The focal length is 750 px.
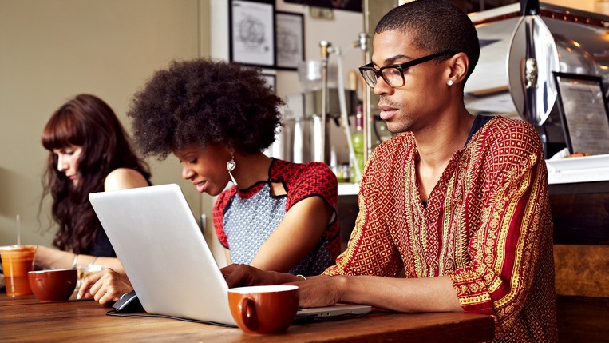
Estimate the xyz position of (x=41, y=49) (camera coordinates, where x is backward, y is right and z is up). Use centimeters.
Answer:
(-368, -129, 60)

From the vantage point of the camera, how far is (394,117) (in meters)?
1.48

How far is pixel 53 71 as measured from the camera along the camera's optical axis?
3.72 meters

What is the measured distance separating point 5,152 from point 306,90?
4.94 feet

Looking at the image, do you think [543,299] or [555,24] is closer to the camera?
[543,299]

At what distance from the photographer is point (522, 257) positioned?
125 cm

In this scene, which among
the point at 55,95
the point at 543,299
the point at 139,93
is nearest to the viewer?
the point at 543,299

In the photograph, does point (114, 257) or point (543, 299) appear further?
point (114, 257)

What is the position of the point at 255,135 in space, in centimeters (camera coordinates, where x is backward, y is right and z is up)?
(-200, -13, 10)

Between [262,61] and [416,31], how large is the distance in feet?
9.12

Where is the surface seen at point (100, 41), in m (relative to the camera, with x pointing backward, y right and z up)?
(-3.85, -1.05, 0.67)

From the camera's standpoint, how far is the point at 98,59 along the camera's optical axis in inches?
151

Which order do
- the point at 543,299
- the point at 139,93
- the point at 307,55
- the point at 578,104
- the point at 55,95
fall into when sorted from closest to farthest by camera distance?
the point at 543,299
the point at 139,93
the point at 578,104
the point at 55,95
the point at 307,55

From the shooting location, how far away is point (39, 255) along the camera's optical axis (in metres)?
2.21

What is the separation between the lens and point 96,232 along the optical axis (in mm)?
2621

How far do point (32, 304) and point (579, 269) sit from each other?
1.37 metres

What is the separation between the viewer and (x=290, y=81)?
4371 millimetres

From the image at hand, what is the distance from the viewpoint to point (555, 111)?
241 centimetres

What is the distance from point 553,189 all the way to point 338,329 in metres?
1.27

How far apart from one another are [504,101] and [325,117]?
1139 mm

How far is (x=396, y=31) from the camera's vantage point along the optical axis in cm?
151

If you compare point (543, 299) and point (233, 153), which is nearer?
point (543, 299)

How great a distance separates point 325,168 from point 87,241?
3.50ft
